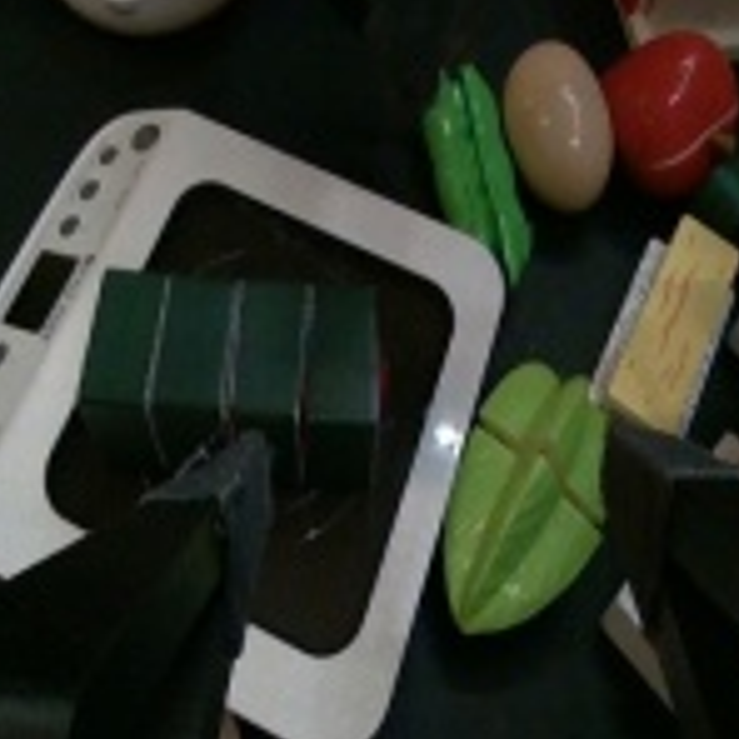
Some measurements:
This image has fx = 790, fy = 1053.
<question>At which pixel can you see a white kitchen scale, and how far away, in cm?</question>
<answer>(82, 282), 28.4 cm</answer>
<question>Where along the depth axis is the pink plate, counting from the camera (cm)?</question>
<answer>I don't see a pink plate.</answer>
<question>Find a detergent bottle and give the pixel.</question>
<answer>This photo doesn't show any detergent bottle.</answer>
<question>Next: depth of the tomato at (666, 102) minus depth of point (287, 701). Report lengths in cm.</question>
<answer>The gap is 8.5 cm.</answer>
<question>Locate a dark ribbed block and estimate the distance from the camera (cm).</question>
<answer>(232, 367), 23.1 cm</answer>
